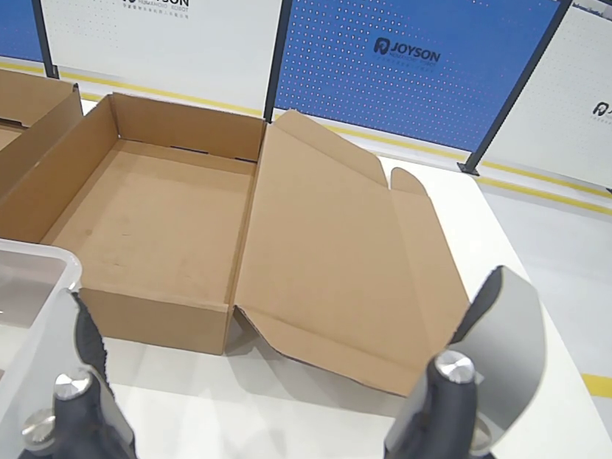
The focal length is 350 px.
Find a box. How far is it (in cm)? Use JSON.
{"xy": [189, 215], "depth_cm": 41.7}
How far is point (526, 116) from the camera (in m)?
2.158
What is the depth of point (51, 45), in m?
2.162
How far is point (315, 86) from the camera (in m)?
2.212
